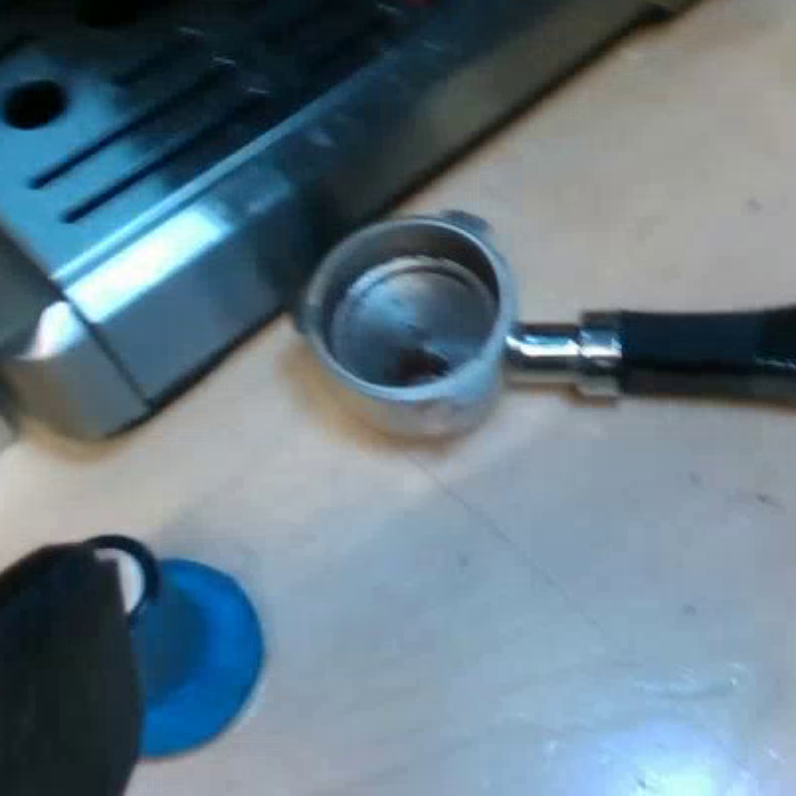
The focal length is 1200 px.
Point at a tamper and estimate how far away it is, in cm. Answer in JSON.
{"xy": [206, 652], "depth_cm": 30.5}
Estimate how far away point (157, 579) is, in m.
0.267
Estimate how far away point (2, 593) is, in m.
0.103
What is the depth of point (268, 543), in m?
0.340
